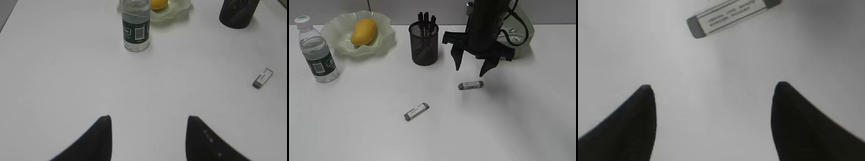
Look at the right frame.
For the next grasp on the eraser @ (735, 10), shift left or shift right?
right
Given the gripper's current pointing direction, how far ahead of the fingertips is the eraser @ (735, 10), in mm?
around 73 mm
